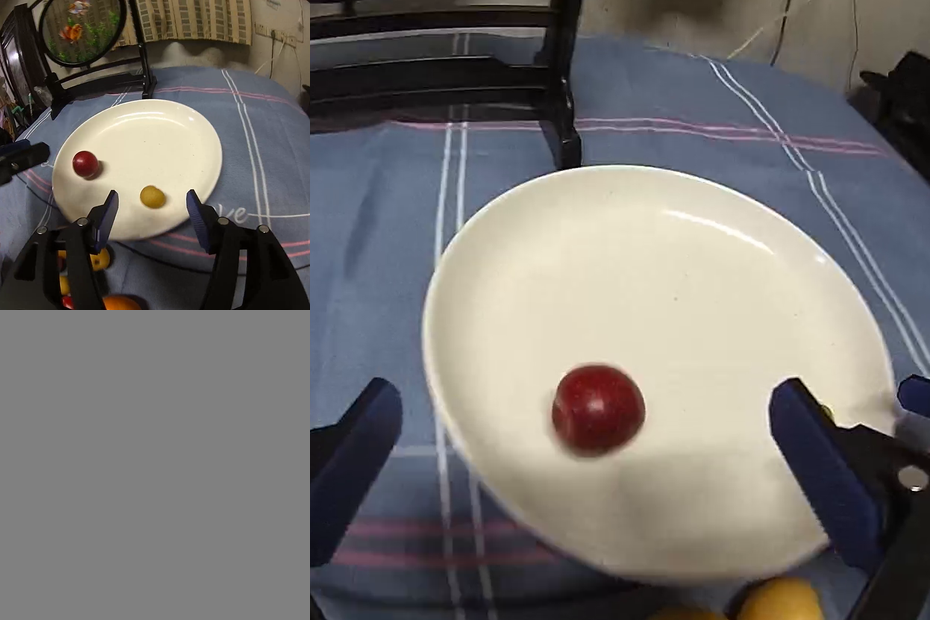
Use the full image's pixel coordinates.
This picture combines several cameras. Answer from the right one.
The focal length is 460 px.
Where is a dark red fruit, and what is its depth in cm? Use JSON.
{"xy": [599, 410], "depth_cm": 17.0}
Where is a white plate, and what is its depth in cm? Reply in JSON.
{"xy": [659, 184], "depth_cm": 30.7}
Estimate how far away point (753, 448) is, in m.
0.204
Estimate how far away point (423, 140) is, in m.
0.353
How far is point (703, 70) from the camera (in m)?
0.509
